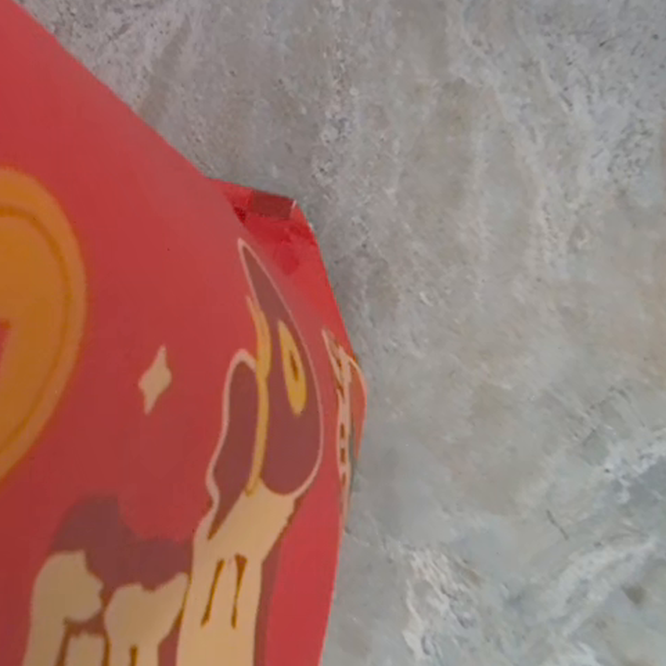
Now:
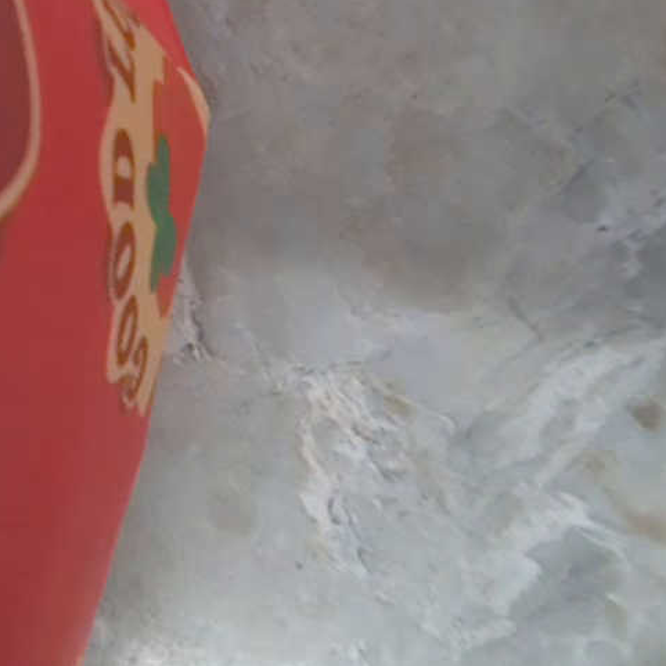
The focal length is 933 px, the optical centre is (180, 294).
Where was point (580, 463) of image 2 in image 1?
[591, 623]
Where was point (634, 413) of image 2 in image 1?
[627, 592]
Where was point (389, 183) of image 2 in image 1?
[470, 429]
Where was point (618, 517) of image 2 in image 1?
[616, 661]
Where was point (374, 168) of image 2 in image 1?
[461, 418]
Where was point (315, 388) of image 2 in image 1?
[416, 559]
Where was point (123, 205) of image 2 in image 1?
[342, 464]
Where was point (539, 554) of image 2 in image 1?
out of view
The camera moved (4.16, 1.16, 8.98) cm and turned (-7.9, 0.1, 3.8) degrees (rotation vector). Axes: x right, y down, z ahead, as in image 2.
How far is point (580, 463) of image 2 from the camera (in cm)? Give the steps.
In image 1: (591, 623)
Lens distortion: small, but non-square pixels can throw off triangulation
Estimated depth ≈ 15.4 cm
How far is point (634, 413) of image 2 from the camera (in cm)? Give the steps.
In image 1: (627, 592)
Lens distortion: small, but non-square pixels can throw off triangulation
Estimated depth ≈ 15.2 cm
